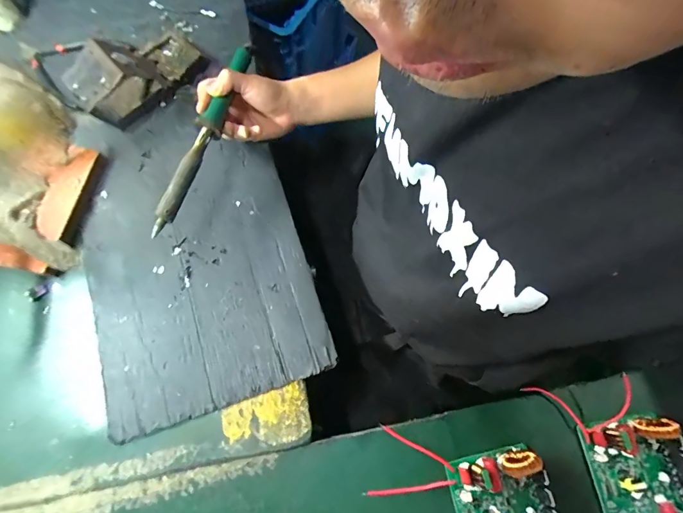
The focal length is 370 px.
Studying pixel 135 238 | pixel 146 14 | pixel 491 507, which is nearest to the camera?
pixel 491 507

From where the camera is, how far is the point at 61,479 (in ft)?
1.276

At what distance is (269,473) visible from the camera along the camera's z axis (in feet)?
1.306

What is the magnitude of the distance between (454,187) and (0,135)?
47.3 centimetres

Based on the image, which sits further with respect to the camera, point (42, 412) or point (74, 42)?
point (74, 42)

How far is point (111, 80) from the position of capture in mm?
441

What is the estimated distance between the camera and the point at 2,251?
0.446 meters

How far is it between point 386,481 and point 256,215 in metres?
0.350

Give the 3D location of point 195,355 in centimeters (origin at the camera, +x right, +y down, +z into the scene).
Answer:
(-16.9, 11.5, 43.1)

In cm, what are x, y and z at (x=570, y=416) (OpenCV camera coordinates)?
(26.4, 18.5, 42.9)

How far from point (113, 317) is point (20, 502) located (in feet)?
0.655

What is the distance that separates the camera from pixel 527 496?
40.0 cm

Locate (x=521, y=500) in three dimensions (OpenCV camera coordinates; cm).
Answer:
(19.3, 26.1, 39.9)

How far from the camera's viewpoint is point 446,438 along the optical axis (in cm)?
42.4

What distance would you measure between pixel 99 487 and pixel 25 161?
1.239ft

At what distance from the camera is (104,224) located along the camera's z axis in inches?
18.57

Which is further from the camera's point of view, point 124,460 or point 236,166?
point 236,166

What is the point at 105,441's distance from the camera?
0.397m

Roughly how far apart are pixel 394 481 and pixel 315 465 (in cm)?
9.0

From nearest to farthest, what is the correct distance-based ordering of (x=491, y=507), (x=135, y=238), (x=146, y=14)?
1. (x=491, y=507)
2. (x=135, y=238)
3. (x=146, y=14)

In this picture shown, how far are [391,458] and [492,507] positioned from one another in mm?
112

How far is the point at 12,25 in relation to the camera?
1.608 ft

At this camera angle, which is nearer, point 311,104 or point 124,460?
point 124,460
